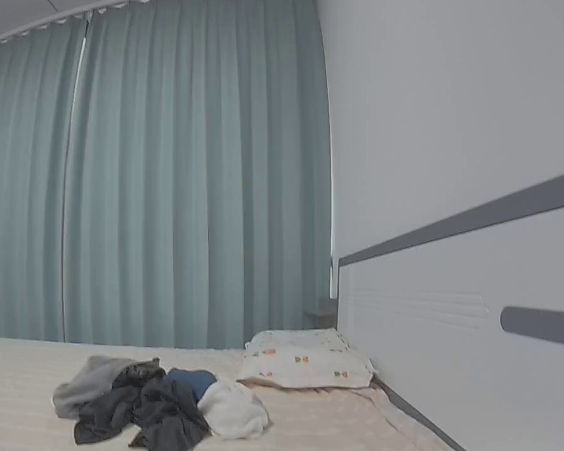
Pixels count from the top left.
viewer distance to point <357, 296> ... 1.3m
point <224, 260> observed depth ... 1.9m
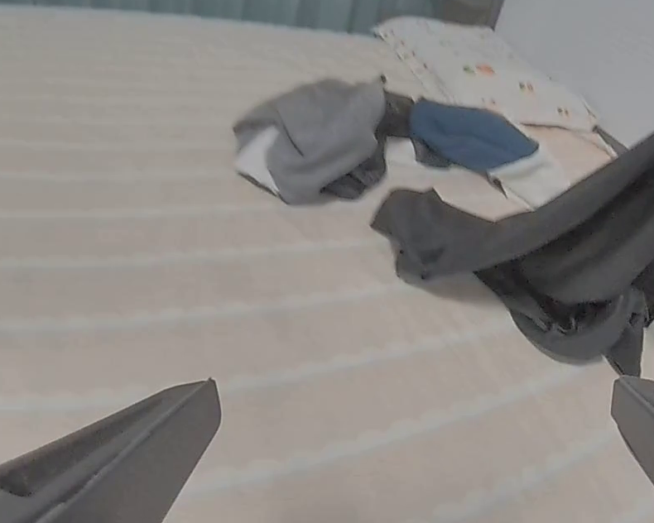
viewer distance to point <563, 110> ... 0.9m
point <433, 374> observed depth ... 0.4m
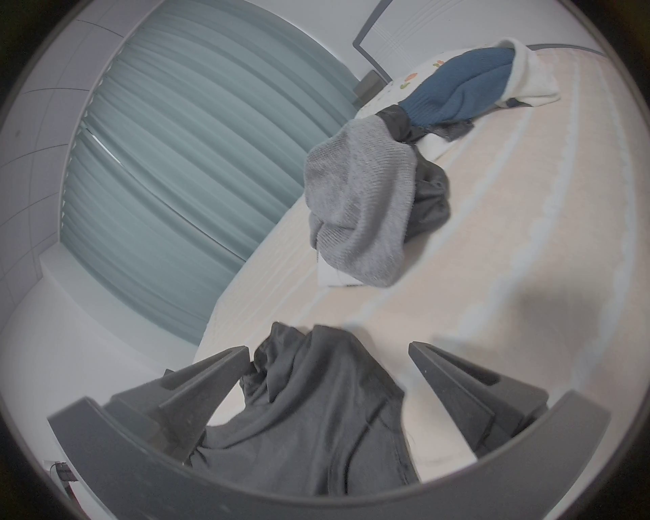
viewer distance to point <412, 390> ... 0.1m
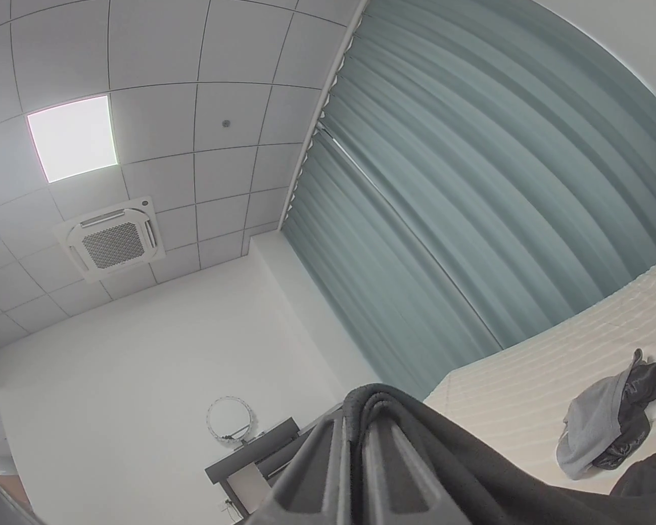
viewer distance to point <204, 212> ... 2.6m
